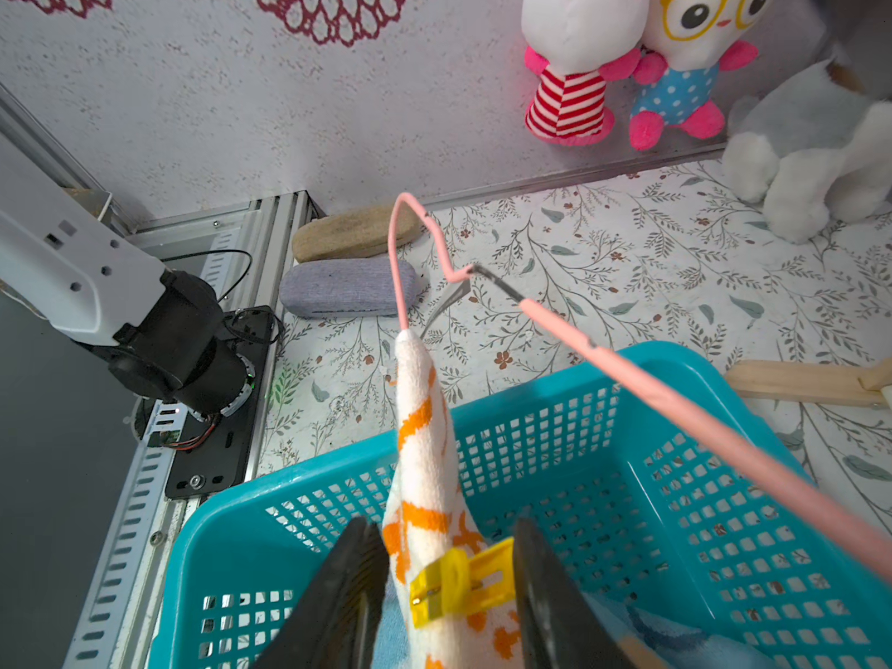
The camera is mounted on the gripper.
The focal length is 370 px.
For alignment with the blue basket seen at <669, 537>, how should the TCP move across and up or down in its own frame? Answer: It's 6.7in to the right and 6.6in down.
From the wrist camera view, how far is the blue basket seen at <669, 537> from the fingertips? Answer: 10.6in, roughly.
